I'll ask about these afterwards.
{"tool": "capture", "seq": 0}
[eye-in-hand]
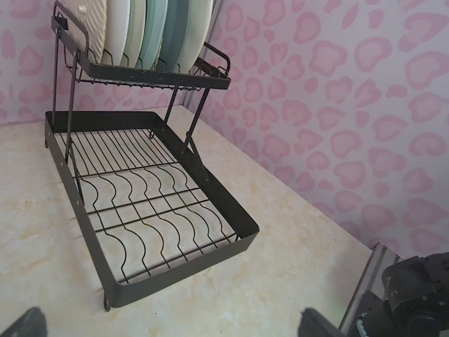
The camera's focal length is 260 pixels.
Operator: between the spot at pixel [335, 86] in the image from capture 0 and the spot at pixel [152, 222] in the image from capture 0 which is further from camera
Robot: the spot at pixel [335, 86] in the image from capture 0
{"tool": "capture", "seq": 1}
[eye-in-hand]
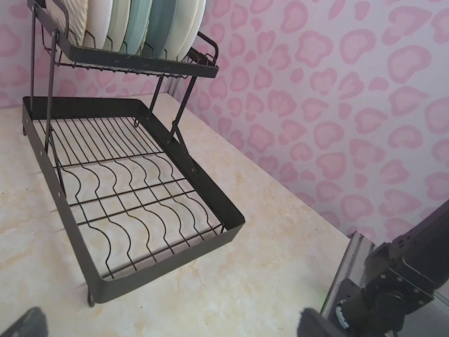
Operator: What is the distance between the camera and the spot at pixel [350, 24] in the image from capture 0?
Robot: 28.5 in
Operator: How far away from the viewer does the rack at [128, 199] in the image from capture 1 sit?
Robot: 19.0 in
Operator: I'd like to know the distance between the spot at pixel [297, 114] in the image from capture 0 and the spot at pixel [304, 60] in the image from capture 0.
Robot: 5.4 in
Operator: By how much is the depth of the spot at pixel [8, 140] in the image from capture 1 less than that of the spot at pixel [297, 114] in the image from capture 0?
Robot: 15.2 in
